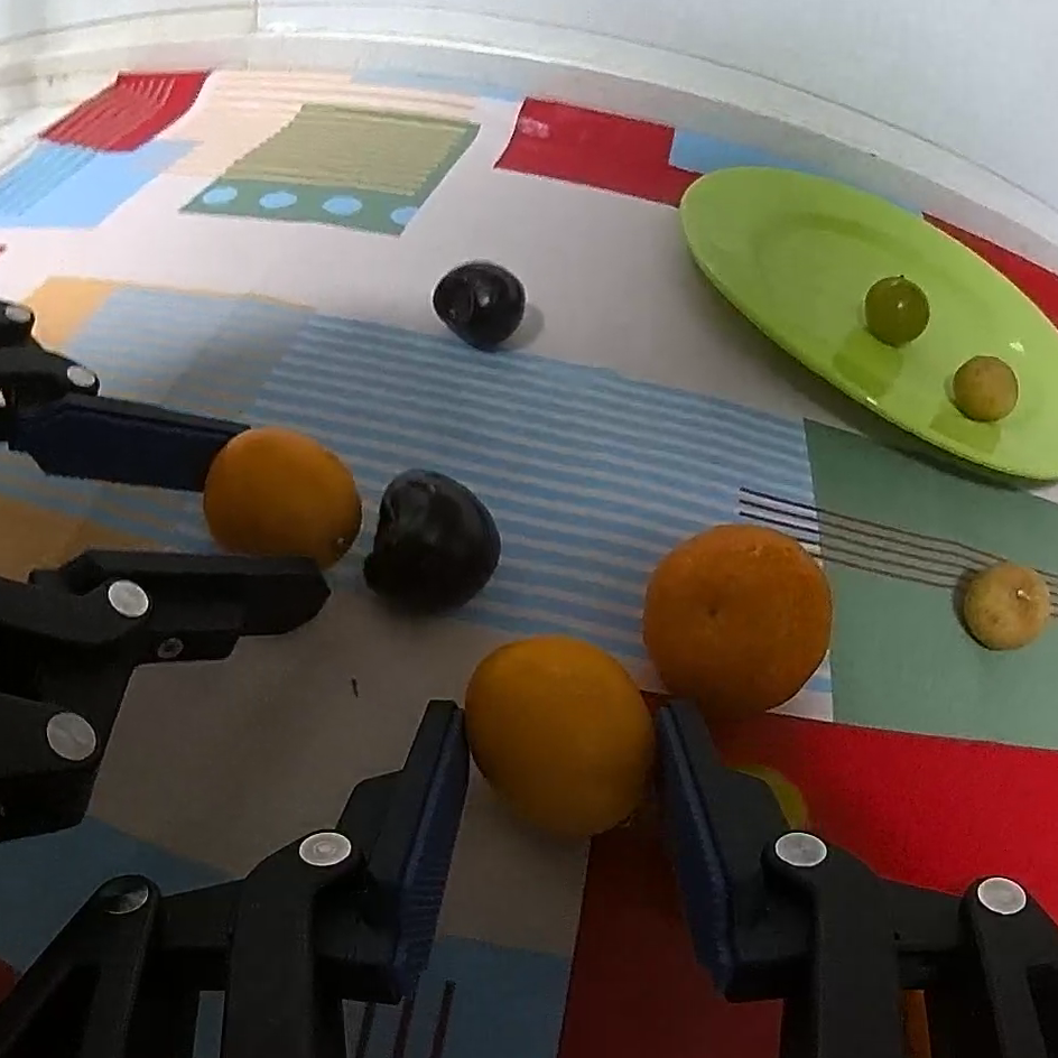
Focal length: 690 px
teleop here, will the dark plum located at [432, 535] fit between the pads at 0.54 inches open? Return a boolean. false
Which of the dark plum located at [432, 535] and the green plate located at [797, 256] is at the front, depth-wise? It's the dark plum.
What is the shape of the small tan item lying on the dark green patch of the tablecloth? Roughly round
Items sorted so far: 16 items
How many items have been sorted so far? 16 items
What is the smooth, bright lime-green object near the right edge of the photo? A plate
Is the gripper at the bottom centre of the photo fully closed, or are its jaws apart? Its jaws are apart, with a round orange fruit between them.
